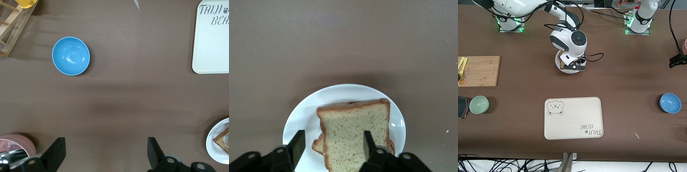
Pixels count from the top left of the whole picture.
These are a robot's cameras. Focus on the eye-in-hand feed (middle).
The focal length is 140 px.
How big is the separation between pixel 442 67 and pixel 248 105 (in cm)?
37.2

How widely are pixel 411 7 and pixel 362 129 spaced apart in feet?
0.712

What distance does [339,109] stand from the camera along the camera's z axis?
8.34 inches

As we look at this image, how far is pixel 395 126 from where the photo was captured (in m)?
0.258

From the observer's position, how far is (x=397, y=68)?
0.257 meters

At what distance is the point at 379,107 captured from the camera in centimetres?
21.6

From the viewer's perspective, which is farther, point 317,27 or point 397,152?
point 397,152

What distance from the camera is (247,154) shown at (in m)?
0.104

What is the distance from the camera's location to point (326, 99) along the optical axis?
0.233 m

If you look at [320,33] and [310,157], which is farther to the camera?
[310,157]

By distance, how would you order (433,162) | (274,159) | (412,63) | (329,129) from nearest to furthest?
(274,159)
(329,129)
(412,63)
(433,162)

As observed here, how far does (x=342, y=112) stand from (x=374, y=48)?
0.409ft

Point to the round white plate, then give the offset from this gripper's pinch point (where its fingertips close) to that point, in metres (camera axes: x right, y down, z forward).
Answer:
(336,90), offset (-0.001, -0.054, 0.060)

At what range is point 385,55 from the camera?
9.80 inches

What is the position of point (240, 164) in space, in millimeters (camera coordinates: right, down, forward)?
(-73, 54, 96)

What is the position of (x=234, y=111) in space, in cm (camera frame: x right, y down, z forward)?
(-20.2, 4.4, 25.1)

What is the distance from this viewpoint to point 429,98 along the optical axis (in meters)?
0.281

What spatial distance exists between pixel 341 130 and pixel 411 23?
21.6 cm
